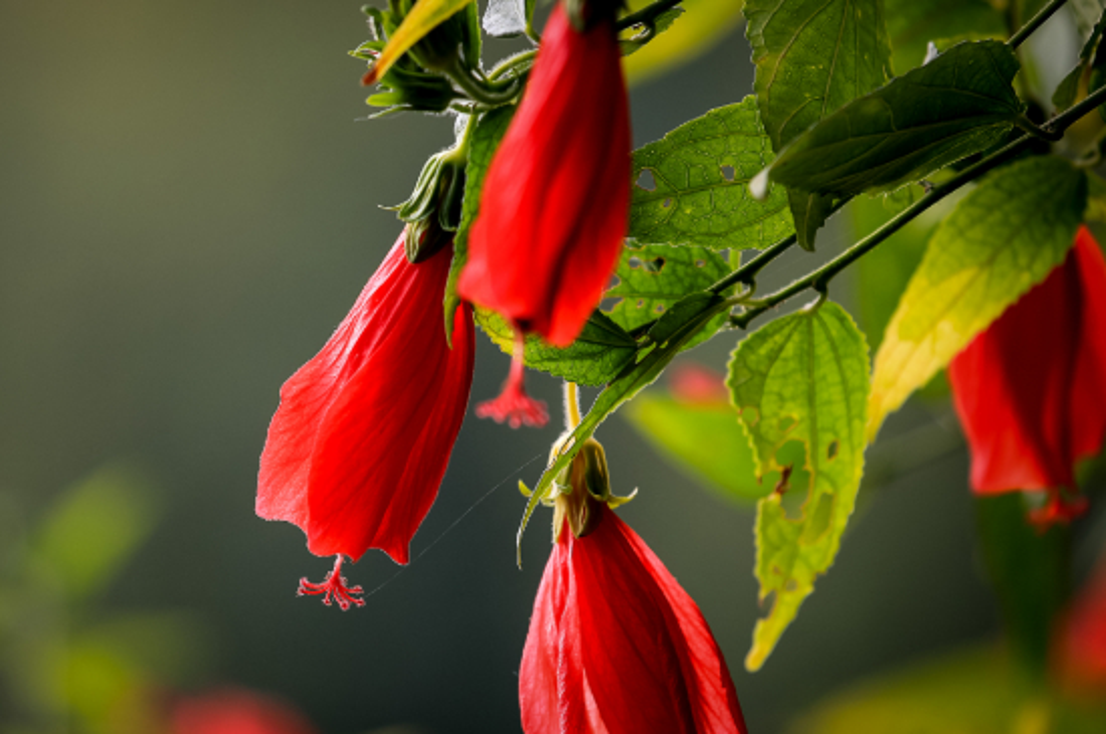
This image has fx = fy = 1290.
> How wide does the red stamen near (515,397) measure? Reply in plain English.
Best guess: 1.0 cm.
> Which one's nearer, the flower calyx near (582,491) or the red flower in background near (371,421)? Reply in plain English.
The red flower in background is nearer the lens.
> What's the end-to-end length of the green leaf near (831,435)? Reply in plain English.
I make the green leaf near (831,435) about 5.7 cm.
